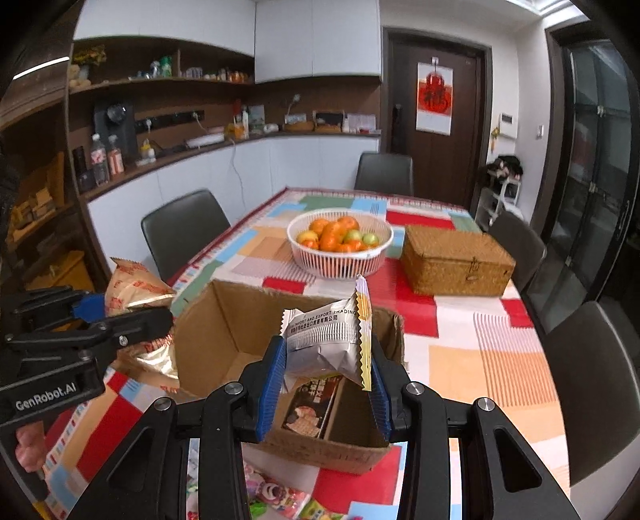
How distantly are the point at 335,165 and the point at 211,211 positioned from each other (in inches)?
46.88

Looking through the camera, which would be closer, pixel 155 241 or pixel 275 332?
pixel 275 332

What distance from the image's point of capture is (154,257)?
0.703 m

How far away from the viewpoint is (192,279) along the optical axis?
52.9cm

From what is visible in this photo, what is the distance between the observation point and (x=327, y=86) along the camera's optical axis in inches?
64.12

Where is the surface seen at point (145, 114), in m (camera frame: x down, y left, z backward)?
(-0.981, 1.083, -0.958)

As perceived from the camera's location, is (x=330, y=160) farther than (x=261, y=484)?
Yes

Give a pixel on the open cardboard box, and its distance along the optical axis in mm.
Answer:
(224,320), 322 mm

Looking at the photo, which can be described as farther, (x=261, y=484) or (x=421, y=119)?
(x=421, y=119)

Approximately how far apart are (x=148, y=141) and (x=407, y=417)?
1.715 metres

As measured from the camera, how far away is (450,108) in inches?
63.46

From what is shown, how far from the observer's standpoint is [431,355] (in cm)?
36.6

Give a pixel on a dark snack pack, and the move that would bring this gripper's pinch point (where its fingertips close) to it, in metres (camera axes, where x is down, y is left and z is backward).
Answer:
(310, 412), offset (0.137, 0.017, -0.150)

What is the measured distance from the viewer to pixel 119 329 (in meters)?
0.087

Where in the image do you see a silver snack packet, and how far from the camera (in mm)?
[328,344], 94 mm

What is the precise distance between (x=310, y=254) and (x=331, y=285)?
0.260ft

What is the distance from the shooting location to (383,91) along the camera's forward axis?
1.562m

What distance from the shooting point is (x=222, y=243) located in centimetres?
66.8

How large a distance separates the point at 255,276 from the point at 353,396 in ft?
1.153

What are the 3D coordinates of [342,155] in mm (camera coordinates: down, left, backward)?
(-920, -143, -1733)
